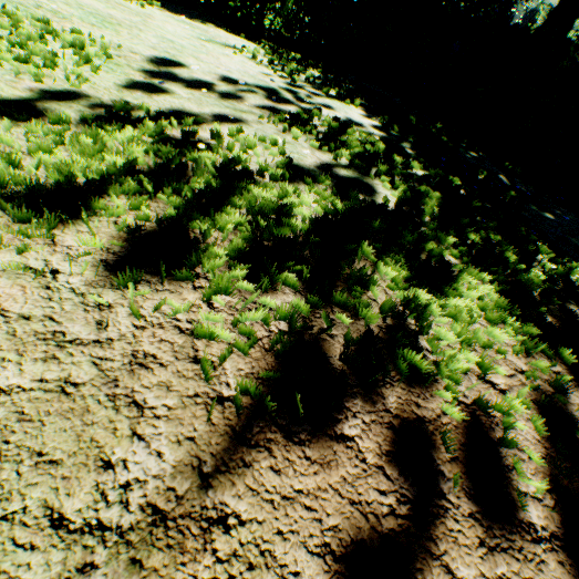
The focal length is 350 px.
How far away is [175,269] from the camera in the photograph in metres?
1.73

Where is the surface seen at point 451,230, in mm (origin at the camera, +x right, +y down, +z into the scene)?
(1350, -489, 2870)

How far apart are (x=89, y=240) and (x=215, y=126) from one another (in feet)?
5.77

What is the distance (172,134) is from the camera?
9.29ft

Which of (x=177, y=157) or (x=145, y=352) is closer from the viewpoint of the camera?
(x=145, y=352)

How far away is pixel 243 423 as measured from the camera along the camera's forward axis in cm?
127

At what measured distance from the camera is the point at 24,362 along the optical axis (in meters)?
1.21

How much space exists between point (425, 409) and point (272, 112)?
3.58 meters

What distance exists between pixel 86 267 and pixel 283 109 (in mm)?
3453

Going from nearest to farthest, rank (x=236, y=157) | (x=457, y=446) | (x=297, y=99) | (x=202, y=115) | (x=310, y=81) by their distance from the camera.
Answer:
(x=457, y=446)
(x=236, y=157)
(x=202, y=115)
(x=297, y=99)
(x=310, y=81)

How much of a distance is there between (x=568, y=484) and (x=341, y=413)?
3.48 ft

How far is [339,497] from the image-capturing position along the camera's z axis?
1172 millimetres

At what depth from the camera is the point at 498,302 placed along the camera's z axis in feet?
7.37

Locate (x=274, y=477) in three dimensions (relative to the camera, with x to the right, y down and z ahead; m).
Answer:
(-0.05, 0.61, 1.16)

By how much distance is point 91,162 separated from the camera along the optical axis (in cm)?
219

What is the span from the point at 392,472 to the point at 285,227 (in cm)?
137

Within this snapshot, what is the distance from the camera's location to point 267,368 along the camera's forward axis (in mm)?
1471

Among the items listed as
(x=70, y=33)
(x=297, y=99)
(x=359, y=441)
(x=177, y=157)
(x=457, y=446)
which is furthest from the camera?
(x=297, y=99)

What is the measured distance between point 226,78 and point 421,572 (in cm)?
499

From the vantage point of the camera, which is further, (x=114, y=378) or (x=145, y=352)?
(x=145, y=352)

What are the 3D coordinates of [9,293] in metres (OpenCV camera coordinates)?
(-1.04, 0.02, 1.39)

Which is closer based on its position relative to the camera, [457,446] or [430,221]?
[457,446]

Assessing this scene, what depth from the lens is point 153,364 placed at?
1.34 meters
